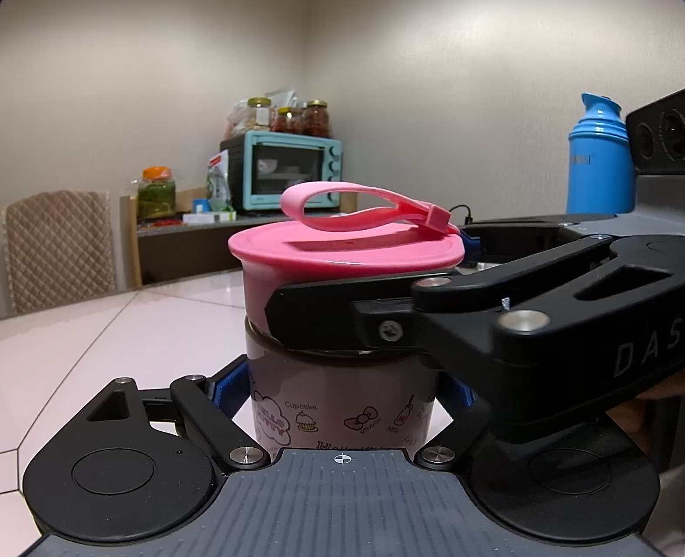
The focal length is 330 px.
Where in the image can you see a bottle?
[341,400]

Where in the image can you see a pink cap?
(345,252)

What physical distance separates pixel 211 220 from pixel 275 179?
0.332m

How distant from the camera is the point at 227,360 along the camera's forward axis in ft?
0.966

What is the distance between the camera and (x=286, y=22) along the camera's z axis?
4.056ft

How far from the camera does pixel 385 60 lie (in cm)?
106.9

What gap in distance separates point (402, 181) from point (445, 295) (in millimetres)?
1146

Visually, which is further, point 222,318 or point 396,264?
point 222,318

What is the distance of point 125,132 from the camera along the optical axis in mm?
939

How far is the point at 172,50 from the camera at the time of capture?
948 millimetres

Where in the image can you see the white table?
(123, 334)

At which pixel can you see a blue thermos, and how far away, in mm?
(599, 160), 324 mm

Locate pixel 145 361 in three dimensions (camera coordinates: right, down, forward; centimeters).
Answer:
(-19.4, 8.1, 27.1)

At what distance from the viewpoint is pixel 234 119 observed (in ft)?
3.695

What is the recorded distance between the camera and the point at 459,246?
0.114m

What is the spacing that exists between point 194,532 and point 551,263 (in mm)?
89

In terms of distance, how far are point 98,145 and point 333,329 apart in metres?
1.299

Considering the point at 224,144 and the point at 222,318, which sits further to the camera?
the point at 224,144

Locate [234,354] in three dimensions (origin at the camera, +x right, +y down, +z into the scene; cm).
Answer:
(-10.8, 7.5, 30.7)

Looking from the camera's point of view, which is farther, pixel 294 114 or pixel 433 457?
pixel 294 114

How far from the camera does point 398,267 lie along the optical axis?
3.57 inches
